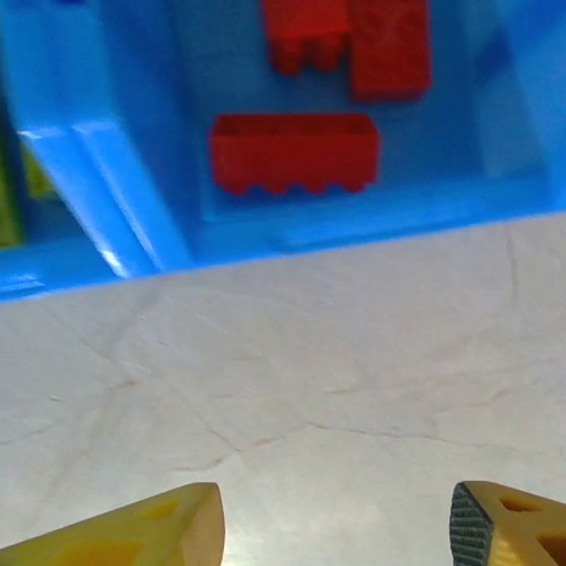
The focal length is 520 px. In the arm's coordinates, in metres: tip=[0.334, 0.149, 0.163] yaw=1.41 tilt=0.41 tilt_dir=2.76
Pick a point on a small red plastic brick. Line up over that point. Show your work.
Small red plastic brick: pixel (305, 29)
Going straight down, the gripper lands at: (306, 372)
Gap right in the image ≈ 0.000 m
Gap up in the image ≈ 0.137 m
Image right, in the arm's axes = (cos(yaw), sin(yaw)) = (cos(1.41), sin(1.41)) = (0.160, 0.987)
Image up, in the arm's axes = (-sin(yaw), cos(yaw)) = (-0.987, 0.160)
Move = gap right · image right + gap up · image up = 0.000 · (0.160, 0.987) + 0.137 · (-0.987, 0.160) = (-0.135, 0.022) m
Target = tip + move = (0.334, 0.149) + (-0.135, 0.022) = (0.199, 0.171) m
Length of the move = √((-0.135)² + 0.022²) = 0.137 m
Already lined up (within 0.02 m)? 0.137 ≥ 0.02, so no
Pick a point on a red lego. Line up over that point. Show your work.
Red lego: pixel (274, 151)
Going straight down, the gripper lands at: (306, 372)
Gap right in the image ≈ -0.012 m
Gap up in the image ≈ 0.091 m
Image right, in the arm's axes = (cos(yaw), sin(yaw)) = (cos(1.41), sin(1.41)) = (0.160, 0.987)
Image up, in the arm's axes = (-sin(yaw), cos(yaw)) = (-0.987, 0.160)
Move = gap right · image right + gap up · image up = -0.012 · (0.160, 0.987) + 0.091 · (-0.987, 0.160) = (-0.092, 0.003) m
Target = tip + move = (0.334, 0.149) + (-0.092, 0.003) = (0.242, 0.152) m
Length of the move = √((-0.092)² + 0.003²) = 0.092 m
Already lined up (within 0.02 m)? 0.092 ≥ 0.02, so no
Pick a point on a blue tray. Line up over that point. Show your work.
Blue tray: pixel (119, 85)
Going straight down, the gripper lands at: (306, 372)
Gap right in the image ≈ -0.047 m
Gap up in the image ≈ 0.088 m
Image right, in the arm's axes = (cos(yaw), sin(yaw)) = (cos(1.41), sin(1.41)) = (0.160, 0.987)
Image up, in the arm's axes = (-sin(yaw), cos(yaw)) = (-0.987, 0.160)
Move = gap right · image right + gap up · image up = -0.047 · (0.160, 0.987) + 0.088 · (-0.987, 0.160) = (-0.094, -0.032) m
Target = tip + move = (0.334, 0.149) + (-0.094, -0.032) = (0.240, 0.117) m
Length of the move = √((-0.094)² + (-0.032)²) = 0.099 m
Already lined up (within 0.02 m)? 0.099 ≥ 0.02, so no
